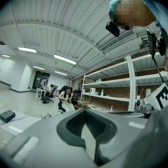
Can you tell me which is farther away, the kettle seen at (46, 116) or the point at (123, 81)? Farther: the point at (123, 81)
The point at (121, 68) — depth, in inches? Estimated at 44.5 in.
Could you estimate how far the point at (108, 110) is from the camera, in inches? Roughly 50.5 in.
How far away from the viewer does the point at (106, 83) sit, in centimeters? 128.8 cm from the camera.
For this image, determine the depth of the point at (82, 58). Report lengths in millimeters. Approximately 2469 mm.
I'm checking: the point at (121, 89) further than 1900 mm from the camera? no
